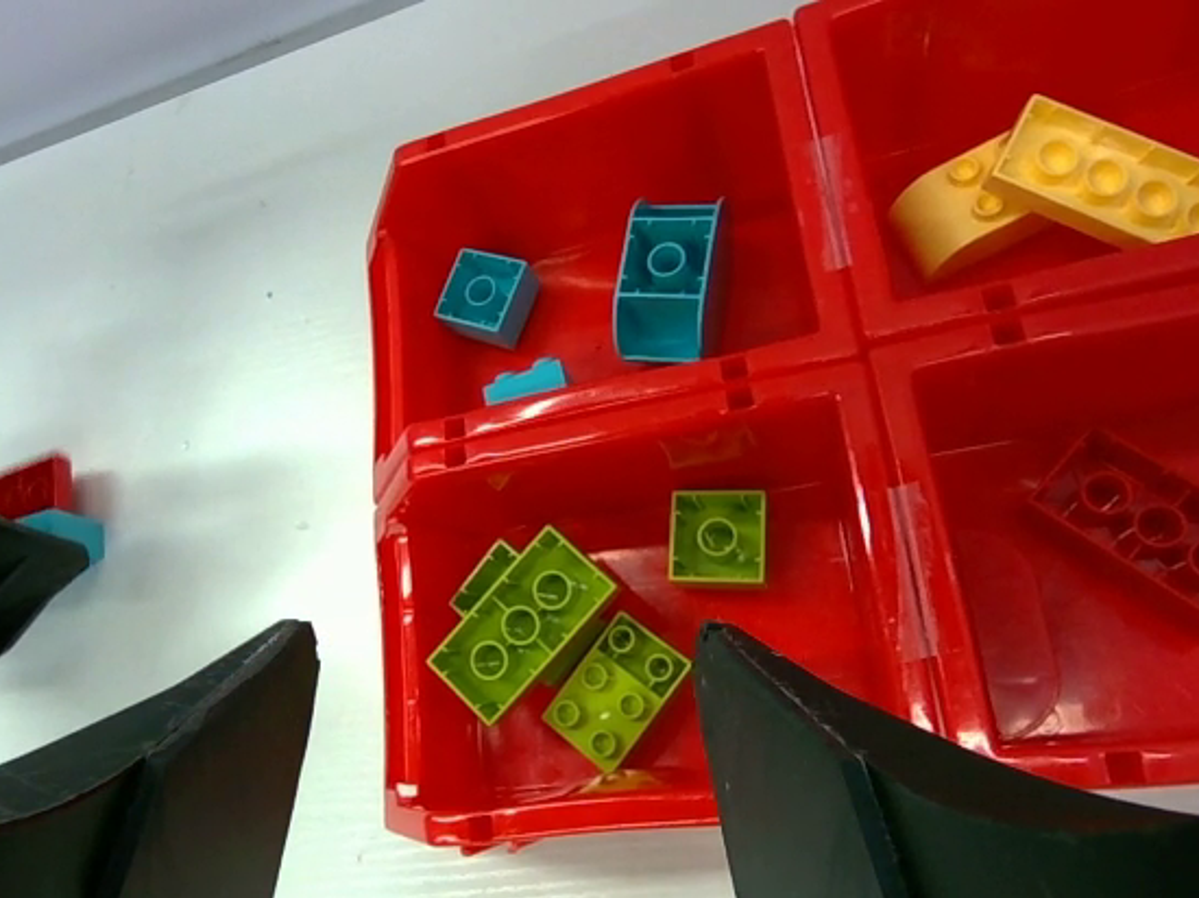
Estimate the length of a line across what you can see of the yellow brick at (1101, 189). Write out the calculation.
Physical span ≈ 3.5 cm
Edge pixels: (1085, 231), (1126, 130)
Span in the image = √((1126 − 1085)² + (231 − 130)²) = 109 px
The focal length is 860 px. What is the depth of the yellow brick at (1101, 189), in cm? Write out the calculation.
Distance = focal length × physical span / span in the image = 860 × 3.5 / 109 = 27.6 cm
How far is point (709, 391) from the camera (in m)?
0.246
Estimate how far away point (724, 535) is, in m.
0.290
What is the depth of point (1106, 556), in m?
0.254
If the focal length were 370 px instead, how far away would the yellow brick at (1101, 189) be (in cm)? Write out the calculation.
Distance = focal length × physical span / span in the image = 370 × 3.5 / 109 = 11.9 cm
